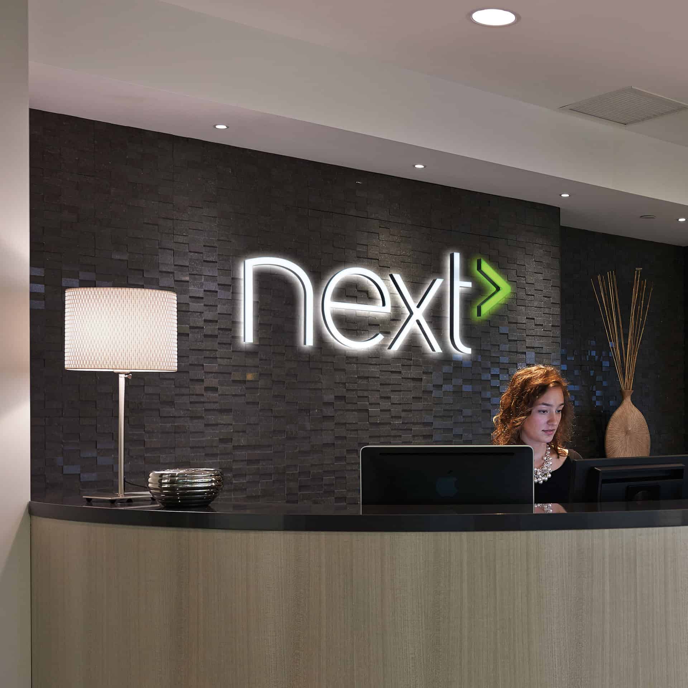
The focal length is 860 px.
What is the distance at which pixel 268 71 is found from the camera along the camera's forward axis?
3971 mm

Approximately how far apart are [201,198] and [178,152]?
0.80ft

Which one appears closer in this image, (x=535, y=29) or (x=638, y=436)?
(x=535, y=29)

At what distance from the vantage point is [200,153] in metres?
4.26

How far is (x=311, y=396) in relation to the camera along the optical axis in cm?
461

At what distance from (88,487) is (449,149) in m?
2.52

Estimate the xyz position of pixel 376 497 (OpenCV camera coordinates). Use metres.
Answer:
(0.09, 0.44, 2.46)

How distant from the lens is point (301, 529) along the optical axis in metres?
2.29

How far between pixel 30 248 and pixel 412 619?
2.34 metres

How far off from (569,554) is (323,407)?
2.48 meters

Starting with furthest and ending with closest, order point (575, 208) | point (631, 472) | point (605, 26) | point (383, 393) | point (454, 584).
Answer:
point (575, 208) > point (383, 393) > point (605, 26) > point (631, 472) > point (454, 584)

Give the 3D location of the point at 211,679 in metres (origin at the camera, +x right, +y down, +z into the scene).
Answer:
(-0.36, 0.92, 2.37)

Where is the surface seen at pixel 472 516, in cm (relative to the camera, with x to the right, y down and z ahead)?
(34, 45, 227)

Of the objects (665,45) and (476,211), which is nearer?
(665,45)

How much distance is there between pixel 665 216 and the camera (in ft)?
20.7

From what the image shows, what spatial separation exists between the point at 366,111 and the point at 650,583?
2.76 m

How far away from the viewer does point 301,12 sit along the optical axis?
3.76 meters

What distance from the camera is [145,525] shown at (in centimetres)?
243

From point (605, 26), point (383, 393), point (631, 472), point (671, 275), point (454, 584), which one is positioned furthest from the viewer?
point (671, 275)

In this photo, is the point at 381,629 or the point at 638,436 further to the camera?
the point at 638,436

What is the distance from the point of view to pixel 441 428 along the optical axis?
17.0ft

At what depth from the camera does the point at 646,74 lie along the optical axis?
4.49 meters

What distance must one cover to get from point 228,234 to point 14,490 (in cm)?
196
